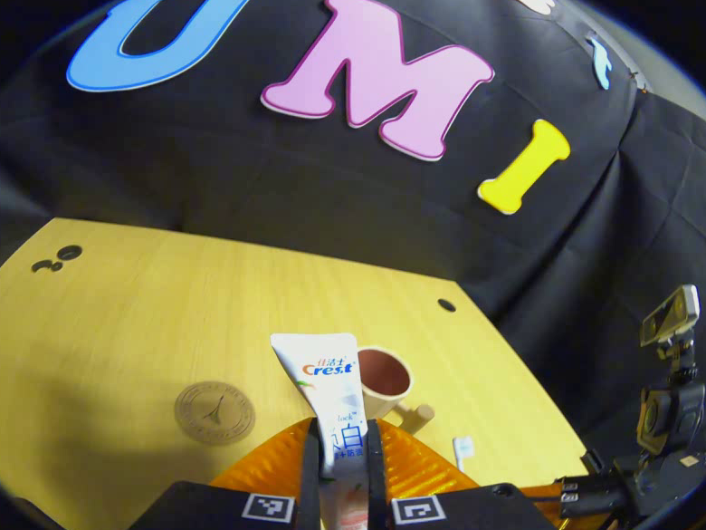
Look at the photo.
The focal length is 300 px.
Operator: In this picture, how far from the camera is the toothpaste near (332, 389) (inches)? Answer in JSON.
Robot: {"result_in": 5}
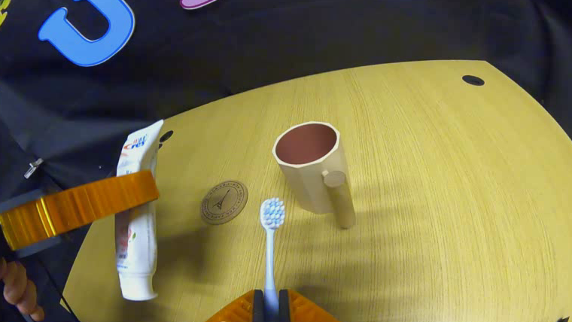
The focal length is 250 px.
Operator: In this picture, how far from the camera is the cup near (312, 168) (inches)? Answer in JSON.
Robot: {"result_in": 9}
